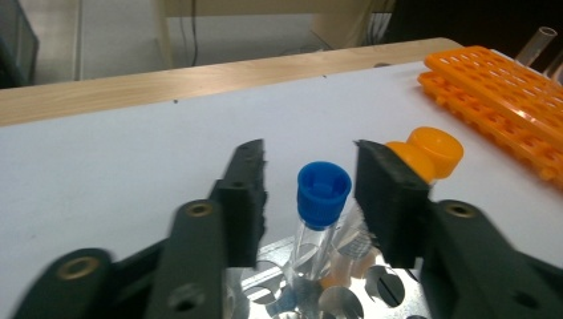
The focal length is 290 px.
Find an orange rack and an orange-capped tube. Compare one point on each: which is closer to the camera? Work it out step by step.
Orange rack: pixel (505, 100), depth: about 31.6 cm
Orange-capped tube: pixel (434, 142), depth: about 11.4 cm
Compare the depths: 11.4 < 31.6
Answer: orange-capped tube
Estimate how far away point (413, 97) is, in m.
0.39
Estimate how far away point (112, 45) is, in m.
1.77
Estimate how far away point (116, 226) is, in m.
0.21
